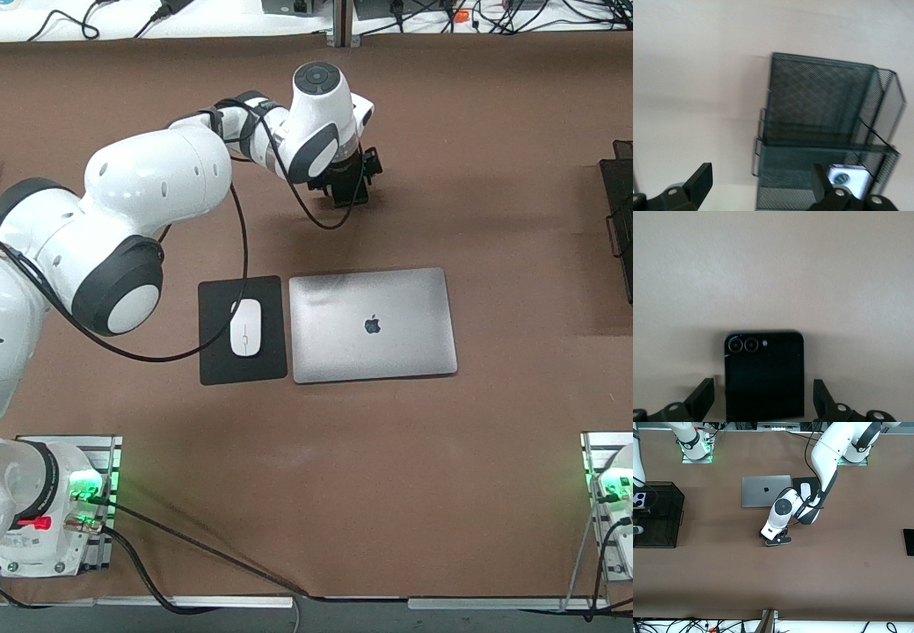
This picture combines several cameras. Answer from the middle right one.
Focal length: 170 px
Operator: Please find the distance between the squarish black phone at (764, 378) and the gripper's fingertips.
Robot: Roughly 2.0 centimetres.
